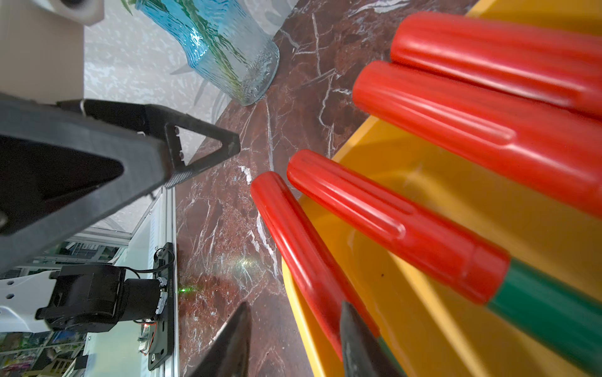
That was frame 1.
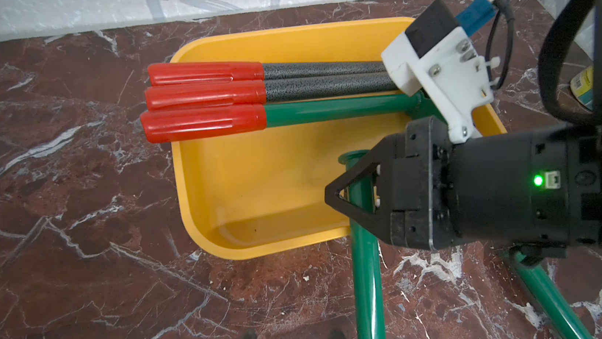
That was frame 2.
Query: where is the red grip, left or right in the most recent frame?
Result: left
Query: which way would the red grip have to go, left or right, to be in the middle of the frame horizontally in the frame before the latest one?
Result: left
